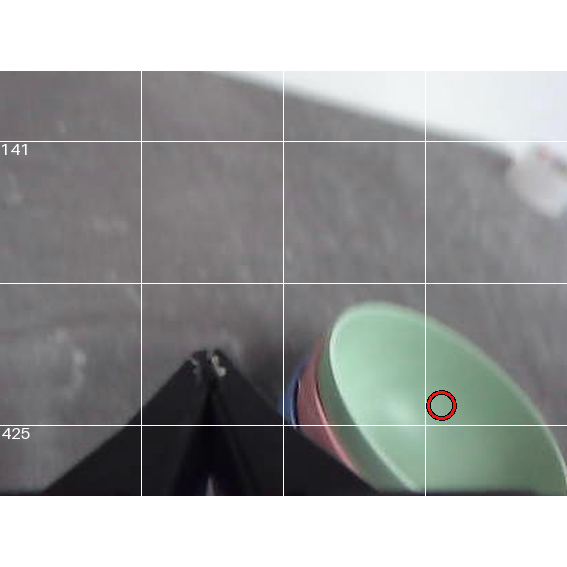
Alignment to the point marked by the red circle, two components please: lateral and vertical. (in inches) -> Right: 6.0in and down: 6.8in
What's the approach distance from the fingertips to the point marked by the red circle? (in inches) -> 9.3in
